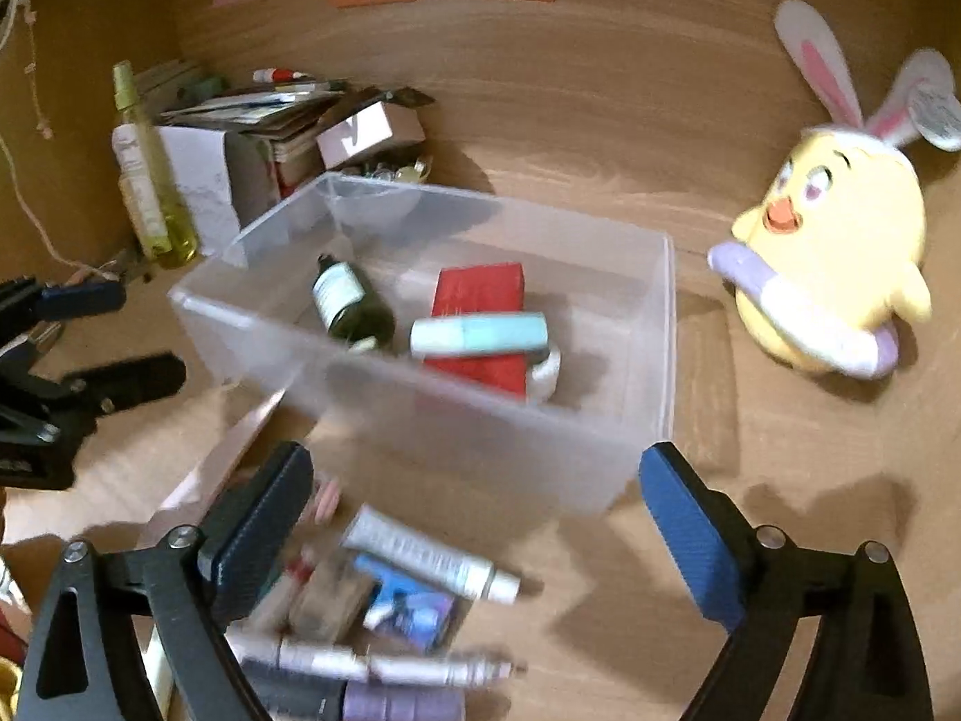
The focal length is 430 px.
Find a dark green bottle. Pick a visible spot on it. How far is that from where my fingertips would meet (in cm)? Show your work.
Where the fingertips would meet: at (477, 451), depth: about 12.9 cm
Dark green bottle: at (356, 315), depth: about 23.9 cm
Ahead = object depth - fingertip depth = 23.9 - 12.9 = 11.0 cm
Right of the fingertips: about -6.8 cm
Down from the fingertips: about -4.7 cm
Total distance = sqrt(ahead^2 + right^2 + down^2) = sqrt(11.0^2 + (-6.8)^2 + (-4.7)^2) = 13.8 cm
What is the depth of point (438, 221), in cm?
29.4
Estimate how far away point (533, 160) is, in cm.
36.2
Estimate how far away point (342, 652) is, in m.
0.126
